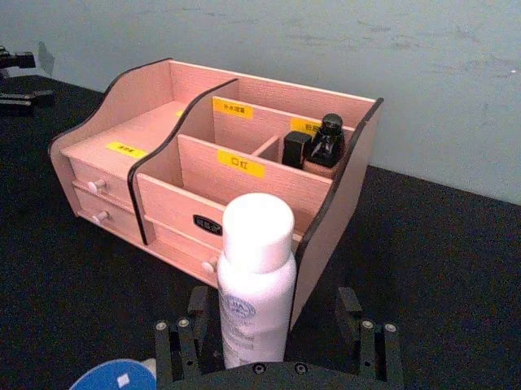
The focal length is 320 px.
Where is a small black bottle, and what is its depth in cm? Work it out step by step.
Position in the image: (326, 148)
Endpoints: (321, 164), (338, 116)
Span in pixels = √((338 − 321)² + (164 − 116)²) = 51 px
Actual span ≈ 4.1 cm
Depth = focal length × actual span / span in pixels = 320 × 4.1 / 51 = 25.7 cm
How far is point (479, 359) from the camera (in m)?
0.25
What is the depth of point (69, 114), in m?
0.60
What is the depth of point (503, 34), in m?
0.34
